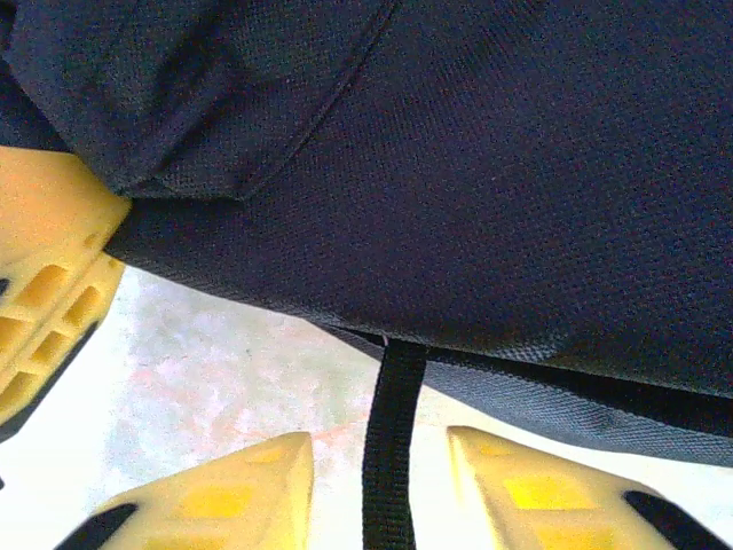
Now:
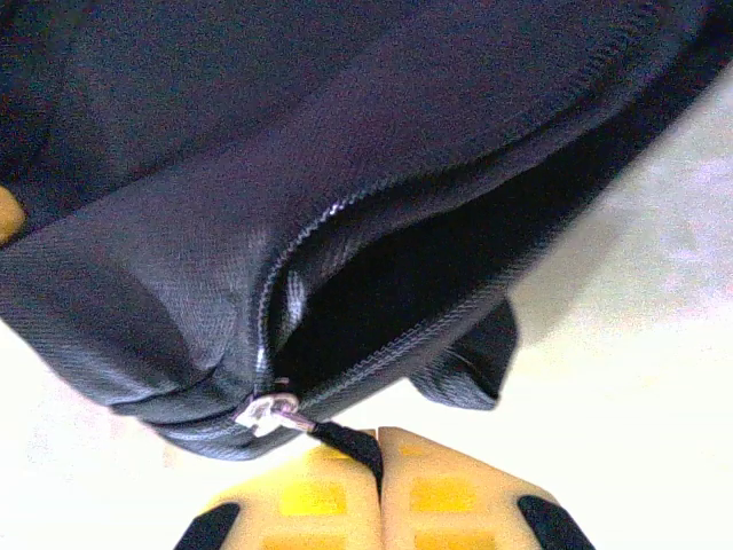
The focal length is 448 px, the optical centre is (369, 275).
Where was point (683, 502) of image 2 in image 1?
out of view
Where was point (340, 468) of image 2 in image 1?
on the gripper
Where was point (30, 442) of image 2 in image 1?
[114, 441]
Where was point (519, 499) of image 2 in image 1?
on the gripper
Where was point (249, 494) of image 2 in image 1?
on the gripper
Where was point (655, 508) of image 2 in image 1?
out of view
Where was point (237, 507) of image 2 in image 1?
on the gripper
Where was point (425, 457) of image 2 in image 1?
on the gripper
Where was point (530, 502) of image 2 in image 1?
on the gripper
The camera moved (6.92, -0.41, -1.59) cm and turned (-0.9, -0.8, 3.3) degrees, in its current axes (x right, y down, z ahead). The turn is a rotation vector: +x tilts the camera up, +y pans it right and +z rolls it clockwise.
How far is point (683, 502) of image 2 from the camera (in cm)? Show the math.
Match in image 1: out of view, so can't triangulate
Depth ≈ 14.2 cm
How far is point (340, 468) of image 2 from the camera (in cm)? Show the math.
Match in image 1: it moves with the camera, so can't triangulate
Depth ≈ 7.3 cm
